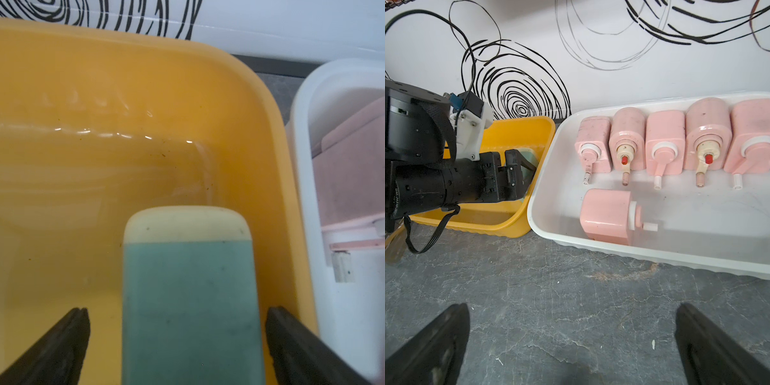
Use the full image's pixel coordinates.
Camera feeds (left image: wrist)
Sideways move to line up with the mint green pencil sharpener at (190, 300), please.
It's 0.5 cm right.
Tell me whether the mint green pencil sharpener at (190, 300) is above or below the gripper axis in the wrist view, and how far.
Shift 2.2 cm up to line up.
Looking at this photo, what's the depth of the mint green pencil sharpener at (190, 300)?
It's 7.6 cm away.
